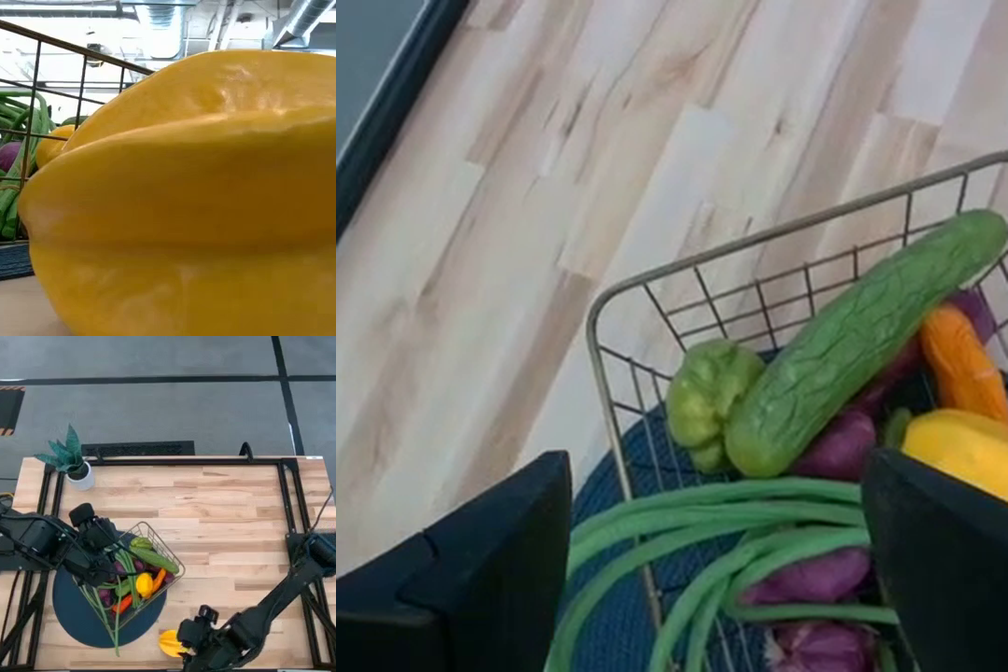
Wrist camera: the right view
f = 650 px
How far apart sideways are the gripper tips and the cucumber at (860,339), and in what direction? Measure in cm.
8 cm to the right
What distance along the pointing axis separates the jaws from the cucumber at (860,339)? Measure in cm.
approx. 17 cm
